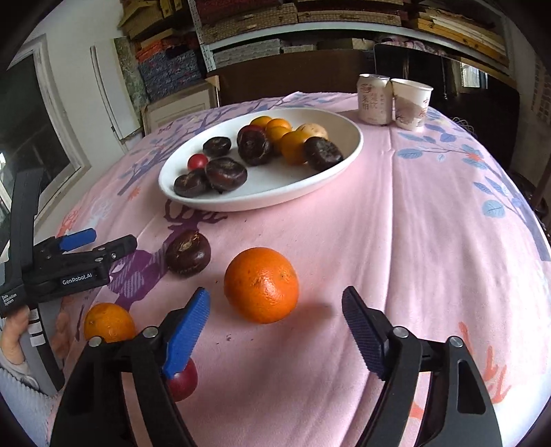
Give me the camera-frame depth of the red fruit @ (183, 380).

3.4 in

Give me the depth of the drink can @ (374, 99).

10.6 in

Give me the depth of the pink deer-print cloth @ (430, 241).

5.4 in

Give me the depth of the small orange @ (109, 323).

4.1 in

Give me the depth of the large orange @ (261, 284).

4.2 in

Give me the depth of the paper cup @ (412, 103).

9.3 in

